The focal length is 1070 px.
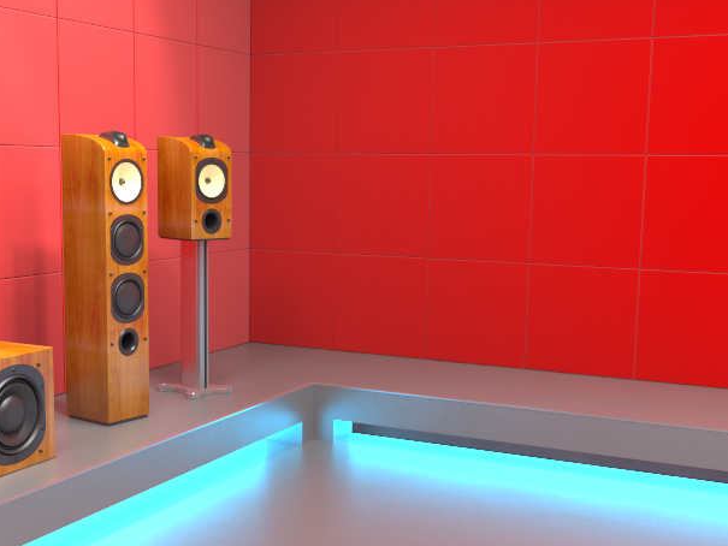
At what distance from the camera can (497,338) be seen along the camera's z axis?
16.7 ft

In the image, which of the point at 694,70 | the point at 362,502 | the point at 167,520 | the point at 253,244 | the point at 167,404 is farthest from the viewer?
the point at 253,244

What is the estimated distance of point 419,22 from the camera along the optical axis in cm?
513

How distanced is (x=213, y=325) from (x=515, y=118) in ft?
5.84

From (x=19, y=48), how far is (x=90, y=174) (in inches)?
25.8

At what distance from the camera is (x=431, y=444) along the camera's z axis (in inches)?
182

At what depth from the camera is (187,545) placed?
3297mm

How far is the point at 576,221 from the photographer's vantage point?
490 centimetres

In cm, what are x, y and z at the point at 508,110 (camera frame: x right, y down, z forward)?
(66, -75, 499)

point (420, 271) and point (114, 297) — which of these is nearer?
point (114, 297)

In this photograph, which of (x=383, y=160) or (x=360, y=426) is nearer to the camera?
(x=360, y=426)

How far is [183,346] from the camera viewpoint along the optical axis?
439cm

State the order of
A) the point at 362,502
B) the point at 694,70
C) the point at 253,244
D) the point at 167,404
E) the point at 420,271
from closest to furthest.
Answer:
the point at 362,502 → the point at 167,404 → the point at 694,70 → the point at 420,271 → the point at 253,244

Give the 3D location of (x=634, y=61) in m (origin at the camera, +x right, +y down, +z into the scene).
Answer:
(1.17, -0.91, 4.75)

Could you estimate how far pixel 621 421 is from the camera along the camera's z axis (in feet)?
13.4

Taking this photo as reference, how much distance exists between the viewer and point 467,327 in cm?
516

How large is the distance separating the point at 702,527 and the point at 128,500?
1.97m

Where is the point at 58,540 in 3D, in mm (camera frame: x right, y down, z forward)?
(-968, 849, 3305)

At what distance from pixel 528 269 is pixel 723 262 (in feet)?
2.78

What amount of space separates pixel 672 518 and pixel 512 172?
1889 mm

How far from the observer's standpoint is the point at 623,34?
4.76 metres

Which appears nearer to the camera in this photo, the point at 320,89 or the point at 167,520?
the point at 167,520

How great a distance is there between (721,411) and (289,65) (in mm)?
2667
